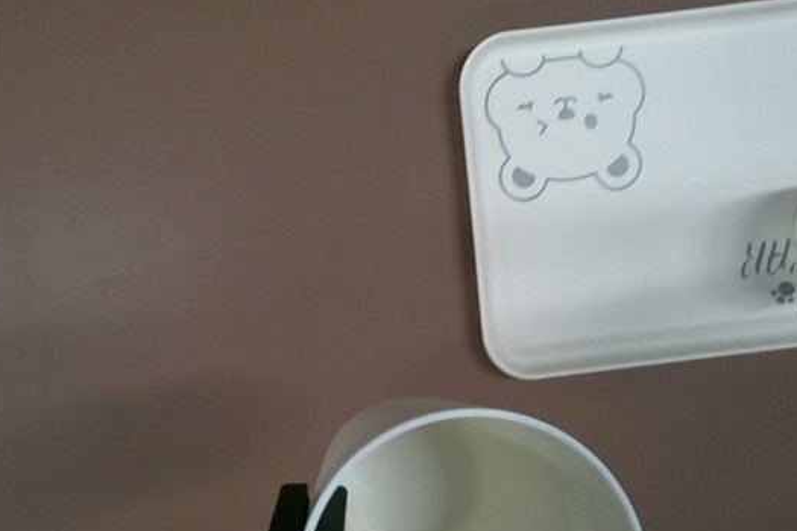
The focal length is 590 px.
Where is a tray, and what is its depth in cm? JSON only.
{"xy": [648, 150], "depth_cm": 38.0}
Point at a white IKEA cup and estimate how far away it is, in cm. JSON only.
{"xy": [483, 492], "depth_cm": 19.7}
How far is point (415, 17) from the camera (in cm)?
37.1
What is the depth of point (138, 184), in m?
0.384
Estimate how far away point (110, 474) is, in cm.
40.9
